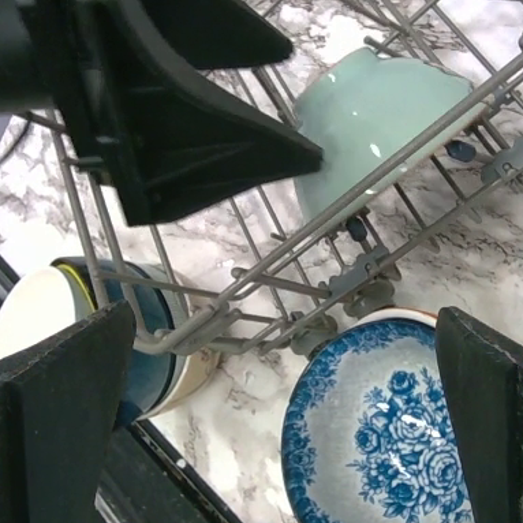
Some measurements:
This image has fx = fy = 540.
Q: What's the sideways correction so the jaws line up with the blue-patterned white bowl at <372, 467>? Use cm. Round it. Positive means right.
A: 4
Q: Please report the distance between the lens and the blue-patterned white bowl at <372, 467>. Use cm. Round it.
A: 29
